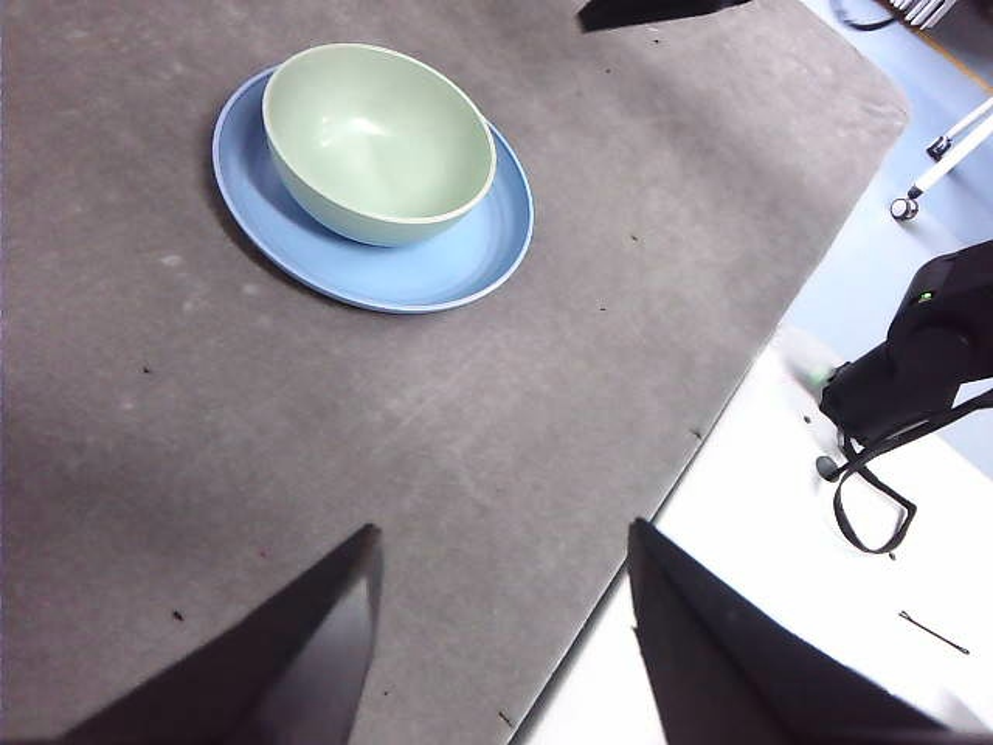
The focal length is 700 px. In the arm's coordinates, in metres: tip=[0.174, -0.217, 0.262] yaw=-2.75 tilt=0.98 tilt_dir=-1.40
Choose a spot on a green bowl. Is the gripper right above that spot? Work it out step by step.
Green bowl: at (376, 140)
Spot straight below the gripper: (342, 728)
Gap right in the picture ≈ -0.027 m, ignoring height (the point only appears right of the landing spot because of the viewpoint)
Gap up in the picture ≈ 0.350 m
Picture right, in the arm's axes = (cos(yaw), sin(yaw)) = (cos(-2.75), sin(-2.75)) = (-0.924, -0.382)
Picture up, in the arm's axes = (-sin(yaw), cos(yaw)) = (0.382, -0.924)
Move = gap right × picture right + gap up × picture up = -0.027 × (-0.924, -0.382) + 0.350 × (0.382, -0.924) = (0.159, -0.313) m
Target = tip + move = (0.174, -0.217) + (0.159, -0.313) = (0.333, -0.530) m
Distance to move = √(0.159² + (-0.313)²) = 0.351 m
Lined up (within 0.02 m)? 0.351 ≥ 0.02, so no
